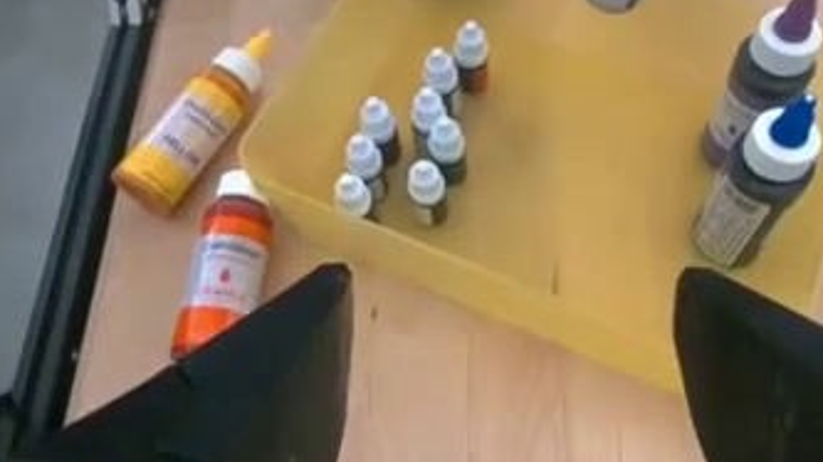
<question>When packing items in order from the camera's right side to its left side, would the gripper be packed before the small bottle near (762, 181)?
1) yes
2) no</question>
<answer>2</answer>
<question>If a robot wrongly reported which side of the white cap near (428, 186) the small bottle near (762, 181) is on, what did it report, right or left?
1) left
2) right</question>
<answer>1</answer>
